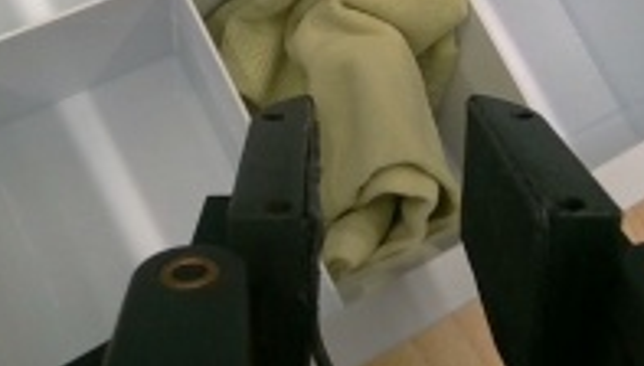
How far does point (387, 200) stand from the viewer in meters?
0.148

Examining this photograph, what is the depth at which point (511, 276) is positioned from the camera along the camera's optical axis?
0.260 ft

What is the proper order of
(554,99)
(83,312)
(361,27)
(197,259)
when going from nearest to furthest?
(197,259)
(361,27)
(83,312)
(554,99)

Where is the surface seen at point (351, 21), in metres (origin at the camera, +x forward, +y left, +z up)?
(0.161, -0.007, 0.037)

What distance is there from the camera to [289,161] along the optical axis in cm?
8.2

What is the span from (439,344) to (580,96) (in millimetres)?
87

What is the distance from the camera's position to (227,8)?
0.172m

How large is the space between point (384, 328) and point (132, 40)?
9.7cm

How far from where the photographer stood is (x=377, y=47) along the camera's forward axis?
157mm

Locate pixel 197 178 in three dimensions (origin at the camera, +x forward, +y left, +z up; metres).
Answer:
(0.195, 0.034, 0.002)

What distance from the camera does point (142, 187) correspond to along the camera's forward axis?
192 millimetres

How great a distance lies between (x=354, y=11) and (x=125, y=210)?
0.081 metres

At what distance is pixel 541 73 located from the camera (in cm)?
21.7

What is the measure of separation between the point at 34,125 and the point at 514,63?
140 mm

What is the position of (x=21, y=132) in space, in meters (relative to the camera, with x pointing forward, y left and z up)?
(0.188, 0.079, 0.014)

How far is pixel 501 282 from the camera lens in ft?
0.271

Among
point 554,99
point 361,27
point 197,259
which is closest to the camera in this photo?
point 197,259

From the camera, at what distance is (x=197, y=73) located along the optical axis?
0.175m

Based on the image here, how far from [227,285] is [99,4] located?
0.099 m

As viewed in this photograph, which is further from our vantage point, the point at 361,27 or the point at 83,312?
the point at 83,312

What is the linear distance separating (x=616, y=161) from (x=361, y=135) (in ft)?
0.163

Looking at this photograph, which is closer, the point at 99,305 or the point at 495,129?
the point at 495,129

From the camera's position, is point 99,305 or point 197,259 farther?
point 99,305
